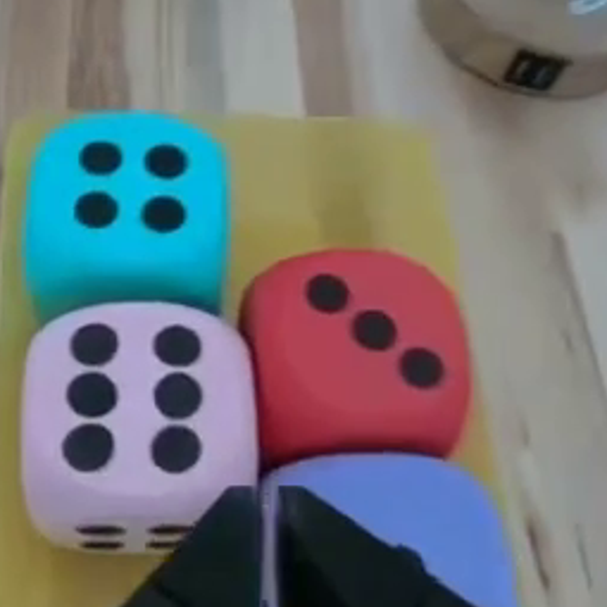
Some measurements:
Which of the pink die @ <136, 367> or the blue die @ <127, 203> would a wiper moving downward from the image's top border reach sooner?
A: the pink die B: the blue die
B
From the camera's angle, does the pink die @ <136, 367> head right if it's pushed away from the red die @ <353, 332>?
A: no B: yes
A
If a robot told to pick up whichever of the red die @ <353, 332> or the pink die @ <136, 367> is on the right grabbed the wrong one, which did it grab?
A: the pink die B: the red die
A
